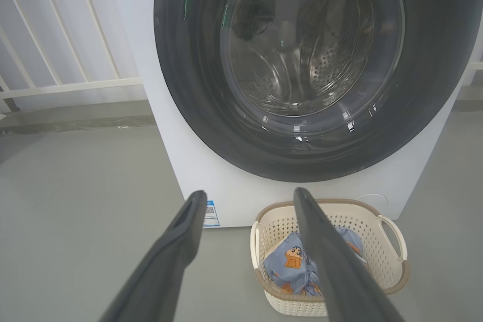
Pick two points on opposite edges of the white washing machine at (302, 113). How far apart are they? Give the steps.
Real size: about 55.7 cm
Edges: (154, 113), (448, 113)
Apparent size = 448 - 154 = 294 px
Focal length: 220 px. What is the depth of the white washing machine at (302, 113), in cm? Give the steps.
Depth = focal length * real size / apparent size = 220 * 55.7 / 294 = 41.7 cm
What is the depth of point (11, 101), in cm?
114.6
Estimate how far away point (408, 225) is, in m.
0.591
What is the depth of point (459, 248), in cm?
52.3
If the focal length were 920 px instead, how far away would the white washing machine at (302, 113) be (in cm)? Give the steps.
Depth = focal length * real size / apparent size = 920 * 55.7 / 294 = 174.3 cm
